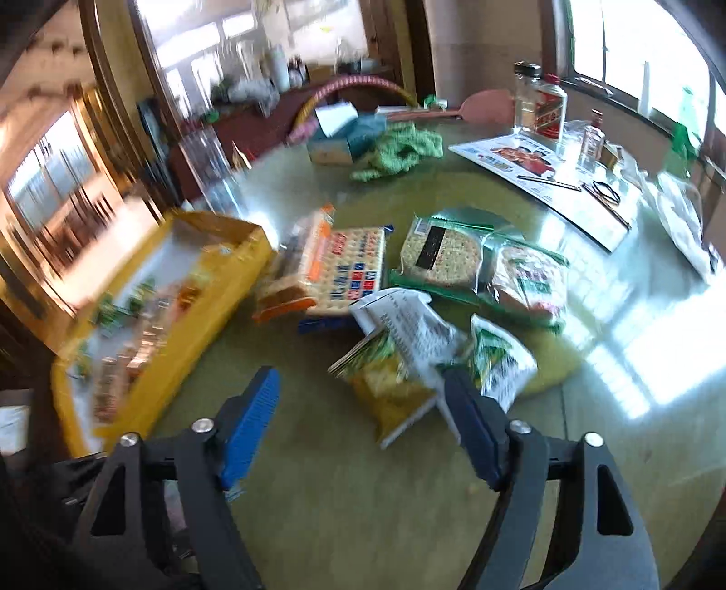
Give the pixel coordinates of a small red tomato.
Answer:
I don't see any small red tomato in this image.
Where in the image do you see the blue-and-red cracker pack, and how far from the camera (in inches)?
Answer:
(350,272), 9 inches
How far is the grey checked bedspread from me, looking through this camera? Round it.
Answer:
This photo doesn't show any grey checked bedspread.
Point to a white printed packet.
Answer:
(404,318)
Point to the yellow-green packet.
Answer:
(386,386)
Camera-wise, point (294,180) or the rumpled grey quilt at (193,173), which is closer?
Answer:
The camera can't see the rumpled grey quilt from here.
